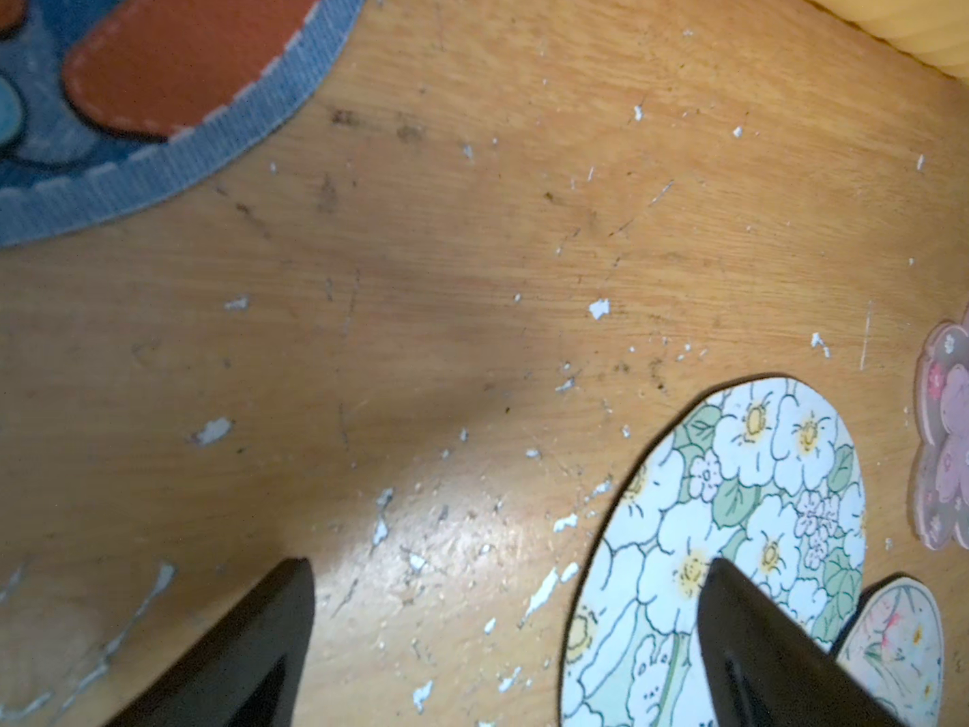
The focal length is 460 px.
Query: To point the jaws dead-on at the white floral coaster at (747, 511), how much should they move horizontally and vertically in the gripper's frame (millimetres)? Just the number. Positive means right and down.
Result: [+104, +59]
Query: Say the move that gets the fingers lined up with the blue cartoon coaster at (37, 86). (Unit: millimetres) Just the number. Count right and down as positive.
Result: [-75, -86]
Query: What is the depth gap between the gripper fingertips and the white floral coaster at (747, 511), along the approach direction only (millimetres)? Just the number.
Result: 67
